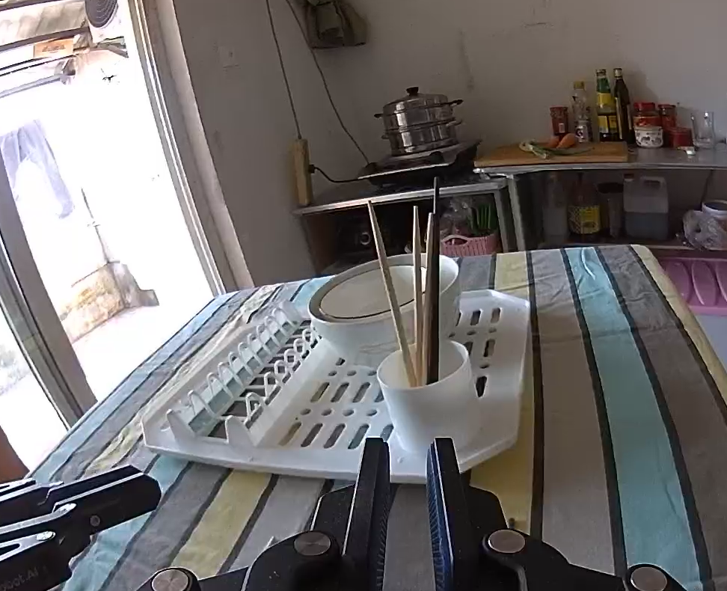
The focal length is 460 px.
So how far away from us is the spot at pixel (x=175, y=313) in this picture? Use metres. That's 2.905 metres.
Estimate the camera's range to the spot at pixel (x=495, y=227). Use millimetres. 1327 millimetres.
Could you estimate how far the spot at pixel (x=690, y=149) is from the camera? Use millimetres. 1027 millimetres or so.
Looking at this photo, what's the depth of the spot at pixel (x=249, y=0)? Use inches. 51.9 inches or so.
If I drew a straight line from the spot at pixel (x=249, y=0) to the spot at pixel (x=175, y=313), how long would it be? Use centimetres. Roughly 211.8 centimetres.
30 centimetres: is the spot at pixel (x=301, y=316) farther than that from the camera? yep
